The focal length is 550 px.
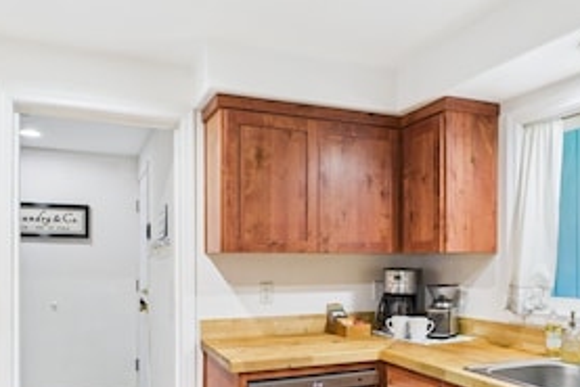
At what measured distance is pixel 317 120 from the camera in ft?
9.41

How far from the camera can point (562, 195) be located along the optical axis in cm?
259

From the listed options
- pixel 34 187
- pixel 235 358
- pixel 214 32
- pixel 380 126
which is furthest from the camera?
pixel 34 187

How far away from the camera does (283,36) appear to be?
2613 millimetres

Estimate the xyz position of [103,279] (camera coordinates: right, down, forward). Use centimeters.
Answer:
(-171, 83, 503)

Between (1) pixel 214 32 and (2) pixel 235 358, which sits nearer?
(2) pixel 235 358

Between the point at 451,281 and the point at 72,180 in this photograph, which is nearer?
the point at 451,281

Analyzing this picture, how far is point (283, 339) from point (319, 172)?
877mm

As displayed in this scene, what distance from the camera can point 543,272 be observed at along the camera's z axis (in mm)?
2500

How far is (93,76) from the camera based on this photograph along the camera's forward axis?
2.77 metres

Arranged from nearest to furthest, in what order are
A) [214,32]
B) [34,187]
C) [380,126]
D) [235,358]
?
[235,358]
[214,32]
[380,126]
[34,187]

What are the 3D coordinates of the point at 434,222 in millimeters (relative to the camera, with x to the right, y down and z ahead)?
(723, 163, 2711)

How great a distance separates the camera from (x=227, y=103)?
2689mm

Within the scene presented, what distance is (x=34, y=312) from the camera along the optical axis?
4.77 m

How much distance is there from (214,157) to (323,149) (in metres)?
0.55

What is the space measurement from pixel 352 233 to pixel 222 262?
698 millimetres

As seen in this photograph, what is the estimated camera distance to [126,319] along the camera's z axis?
5.04 metres

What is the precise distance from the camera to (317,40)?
2657 millimetres

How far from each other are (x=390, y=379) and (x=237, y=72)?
1565 millimetres

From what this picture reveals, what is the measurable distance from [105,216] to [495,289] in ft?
12.0

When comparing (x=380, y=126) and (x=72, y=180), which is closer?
(x=380, y=126)

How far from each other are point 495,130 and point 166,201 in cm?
187

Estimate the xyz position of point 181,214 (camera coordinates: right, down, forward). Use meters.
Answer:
(-0.55, 0.13, 2.84)
